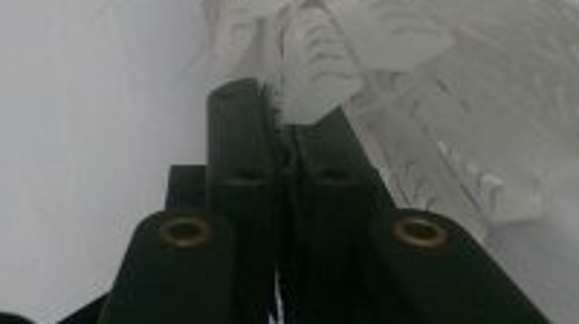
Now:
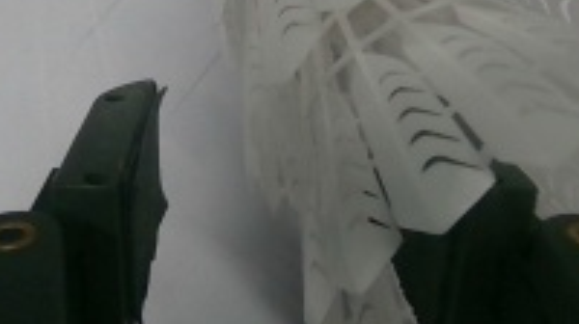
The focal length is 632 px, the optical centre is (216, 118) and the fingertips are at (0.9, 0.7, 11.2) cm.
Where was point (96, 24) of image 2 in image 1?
[107, 4]
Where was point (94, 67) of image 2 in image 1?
[105, 44]
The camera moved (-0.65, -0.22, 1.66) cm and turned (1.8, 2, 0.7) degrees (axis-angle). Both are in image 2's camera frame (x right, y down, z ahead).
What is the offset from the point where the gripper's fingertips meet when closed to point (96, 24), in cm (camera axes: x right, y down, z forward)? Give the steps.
Same point in image 1: (107, 4)
Lens distortion: small
With the camera's turn undone = (107, 4) rotated by (-1.8, -2, -0.7) degrees = (83, 25)
Disparity in x = 83 − 96 = -13 px
Pixels from centre = 83 − 216 = -133 px
Depth = (focal length × move right − pixels from centre × move ahead) / disparity = (632 × (-0.65) − (-133) × 1.66) / (-13) = (-410.8 − (-220.78)) / (-13) = -190.02 / (-13) = 14.6 cm
Right of the camera = (x − centre x) × depth / focal length = (96 − 216) × 14.6 / 632 = -2.8 cm
Down from the camera = (y − centre y) × depth / focal length = (24 − 118) × 14.6 / 632 = -2.2 cm
From the fingertips = (right, down, depth) − fingertips = (-2.8, -2.2, 14.6) − (0.9, 0.7, 11.2) = (-3.7, -2.9, 3.4) cm
If I closed now, would that point be between the fingertips? no
